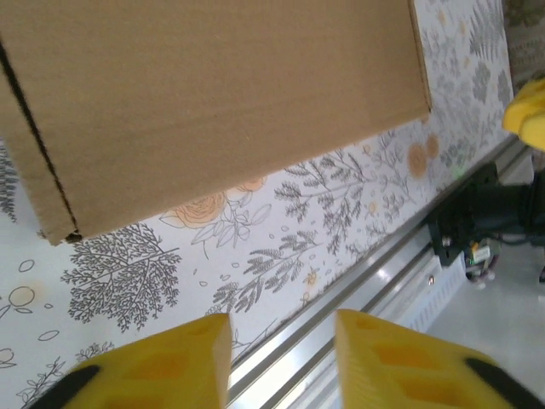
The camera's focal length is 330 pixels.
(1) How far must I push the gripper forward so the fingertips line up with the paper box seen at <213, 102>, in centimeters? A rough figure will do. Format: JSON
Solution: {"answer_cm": 9}
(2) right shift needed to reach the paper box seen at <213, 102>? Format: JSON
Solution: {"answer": false}
